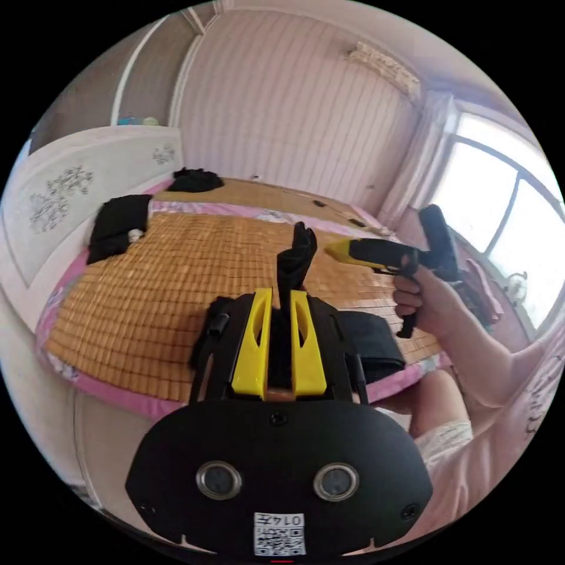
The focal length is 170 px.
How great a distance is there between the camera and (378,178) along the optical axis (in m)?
1.736

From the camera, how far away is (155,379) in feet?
0.806

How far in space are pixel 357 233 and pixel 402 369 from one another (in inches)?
40.88

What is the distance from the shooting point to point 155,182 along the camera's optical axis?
2.966 feet

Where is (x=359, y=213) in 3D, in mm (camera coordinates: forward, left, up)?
(1715, -899, 879)

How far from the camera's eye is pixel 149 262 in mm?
451

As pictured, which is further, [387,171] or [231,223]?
[387,171]

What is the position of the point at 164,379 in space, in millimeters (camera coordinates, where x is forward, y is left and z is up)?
(253, 242, -185)

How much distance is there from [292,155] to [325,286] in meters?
1.717

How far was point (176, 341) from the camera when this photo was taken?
0.319m

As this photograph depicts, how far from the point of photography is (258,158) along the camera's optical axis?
146.6 cm

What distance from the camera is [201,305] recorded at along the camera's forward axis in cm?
40.4

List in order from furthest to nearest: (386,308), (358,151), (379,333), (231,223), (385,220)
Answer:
1. (385,220)
2. (358,151)
3. (231,223)
4. (386,308)
5. (379,333)

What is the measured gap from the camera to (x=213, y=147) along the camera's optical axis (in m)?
1.274

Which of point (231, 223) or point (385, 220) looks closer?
point (231, 223)

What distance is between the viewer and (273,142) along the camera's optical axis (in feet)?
4.462

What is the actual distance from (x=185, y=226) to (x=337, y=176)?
189.6 cm

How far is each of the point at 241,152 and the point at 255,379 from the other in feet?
6.688

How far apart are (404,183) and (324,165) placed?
42.48 inches

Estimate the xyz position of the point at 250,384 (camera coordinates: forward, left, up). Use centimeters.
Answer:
(6.1, 1.4, -4.0)

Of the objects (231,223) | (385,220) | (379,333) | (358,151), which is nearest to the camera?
(379,333)

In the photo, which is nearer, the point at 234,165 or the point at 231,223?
the point at 231,223

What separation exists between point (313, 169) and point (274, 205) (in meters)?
1.043
